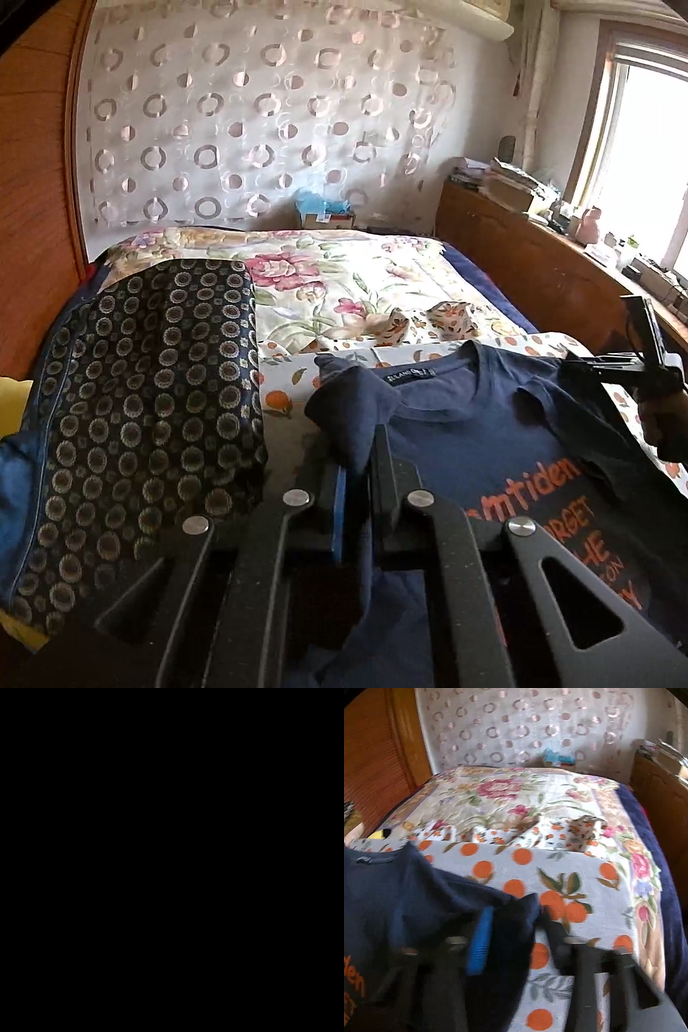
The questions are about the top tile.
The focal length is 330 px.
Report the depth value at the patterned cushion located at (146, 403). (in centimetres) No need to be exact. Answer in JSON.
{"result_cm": 19}
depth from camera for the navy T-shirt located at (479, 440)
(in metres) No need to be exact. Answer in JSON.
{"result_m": 0.27}
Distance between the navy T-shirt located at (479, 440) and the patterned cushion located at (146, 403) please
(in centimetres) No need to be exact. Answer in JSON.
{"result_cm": 28}
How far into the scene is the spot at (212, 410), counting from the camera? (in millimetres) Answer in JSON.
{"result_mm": 193}
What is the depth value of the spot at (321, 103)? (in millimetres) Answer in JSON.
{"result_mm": 1491}
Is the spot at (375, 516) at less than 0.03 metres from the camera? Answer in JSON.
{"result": false}
